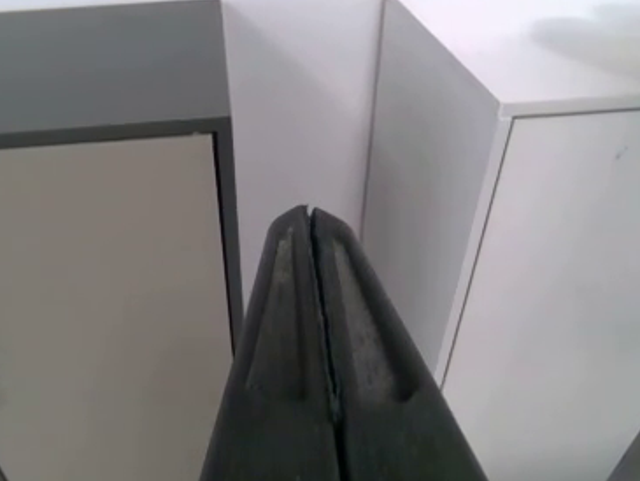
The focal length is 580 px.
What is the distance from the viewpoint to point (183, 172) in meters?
0.349

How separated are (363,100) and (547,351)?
0.303m

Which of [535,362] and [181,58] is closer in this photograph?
[181,58]

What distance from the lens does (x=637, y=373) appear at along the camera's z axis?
1.772 ft

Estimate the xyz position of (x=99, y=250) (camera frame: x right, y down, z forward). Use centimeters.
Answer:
(-14.8, 0.6, 37.1)

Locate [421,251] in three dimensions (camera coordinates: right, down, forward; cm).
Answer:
(8.8, 1.0, 51.7)

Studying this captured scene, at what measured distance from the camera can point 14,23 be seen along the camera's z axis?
47.2cm

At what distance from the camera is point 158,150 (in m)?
0.337

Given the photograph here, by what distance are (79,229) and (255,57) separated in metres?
0.285

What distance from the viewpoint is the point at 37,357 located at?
41.8cm

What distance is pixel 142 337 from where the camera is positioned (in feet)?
1.396

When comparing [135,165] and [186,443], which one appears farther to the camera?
[186,443]

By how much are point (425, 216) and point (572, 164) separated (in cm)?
13.5

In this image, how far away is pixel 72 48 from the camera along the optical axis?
0.424 meters

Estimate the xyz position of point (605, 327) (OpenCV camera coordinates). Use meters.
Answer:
(0.235, 0.072, 0.497)

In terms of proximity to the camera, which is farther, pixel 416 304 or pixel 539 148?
pixel 416 304

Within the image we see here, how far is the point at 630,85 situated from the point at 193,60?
28.9 cm

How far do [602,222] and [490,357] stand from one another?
14.5 centimetres

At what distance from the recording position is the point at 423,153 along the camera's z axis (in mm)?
494

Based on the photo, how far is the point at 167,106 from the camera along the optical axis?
344 mm

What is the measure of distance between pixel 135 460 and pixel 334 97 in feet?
1.342
